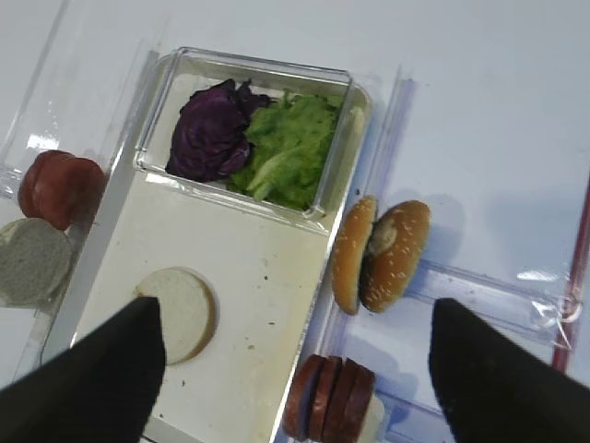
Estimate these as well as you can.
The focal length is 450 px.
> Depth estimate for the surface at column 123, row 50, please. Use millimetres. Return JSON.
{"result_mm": 556}
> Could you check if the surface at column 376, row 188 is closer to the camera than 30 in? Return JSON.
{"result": true}
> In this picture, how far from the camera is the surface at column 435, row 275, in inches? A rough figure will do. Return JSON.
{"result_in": 15}
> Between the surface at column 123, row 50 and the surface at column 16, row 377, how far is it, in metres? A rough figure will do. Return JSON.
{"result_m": 0.39}
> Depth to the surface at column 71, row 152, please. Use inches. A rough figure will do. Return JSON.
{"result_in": 21}
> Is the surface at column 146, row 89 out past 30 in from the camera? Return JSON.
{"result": false}
